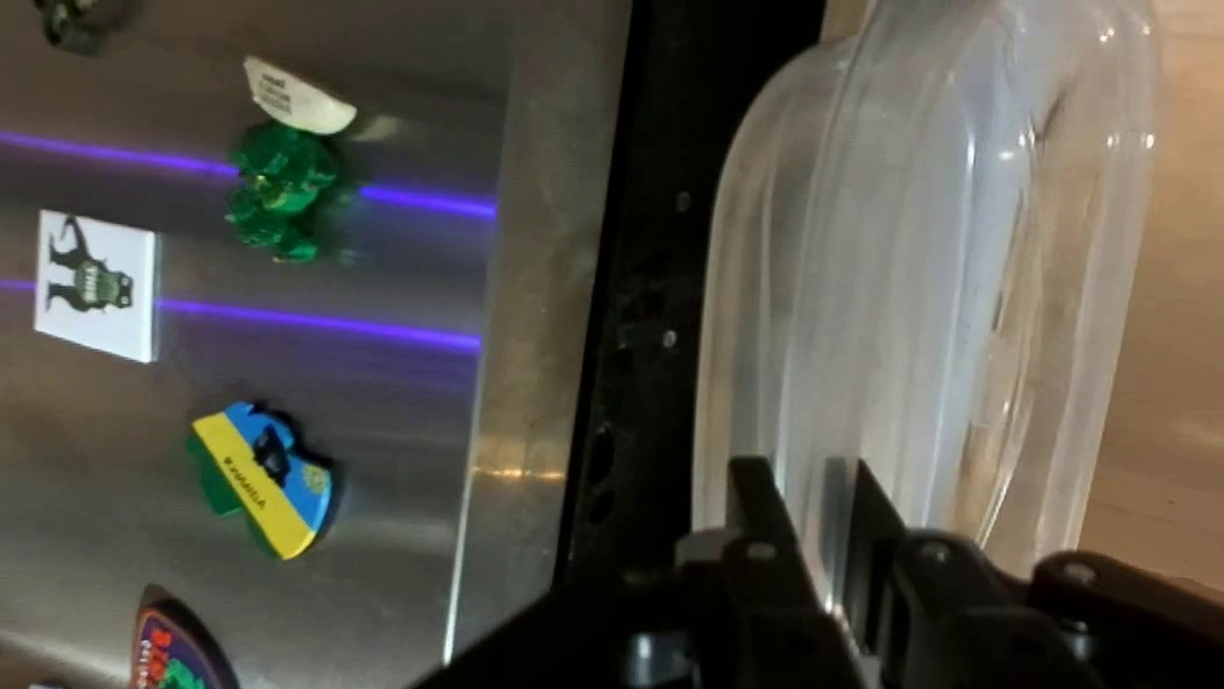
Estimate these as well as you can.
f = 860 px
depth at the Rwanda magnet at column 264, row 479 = 0.32m.
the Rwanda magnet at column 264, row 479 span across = 0.06m.
